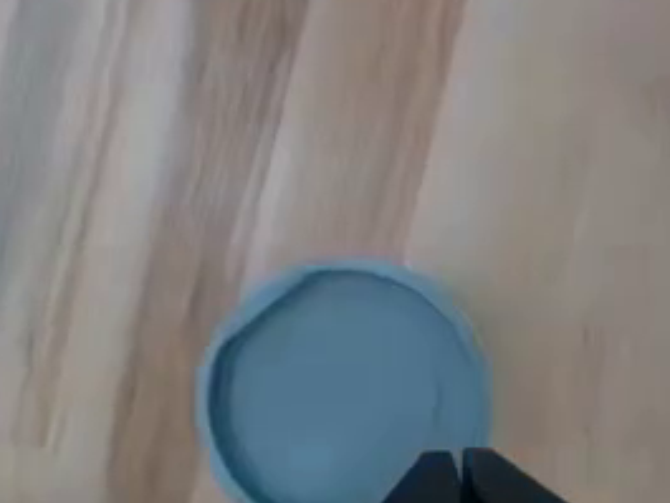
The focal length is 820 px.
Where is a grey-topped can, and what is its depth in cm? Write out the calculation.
Location: (337, 395)
Edge pixels: (215, 478), (453, 307)
Span in pixels = √((453 - 215)² + (478 - 307)²) = 293 px
Actual span ≈ 7.0 cm
Depth = focal length · actual span / span in pixels = 820 · 7.0 / 293 = 19.6 cm
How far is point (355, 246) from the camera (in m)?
0.25
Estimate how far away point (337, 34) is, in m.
0.25
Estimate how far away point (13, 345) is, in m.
0.27
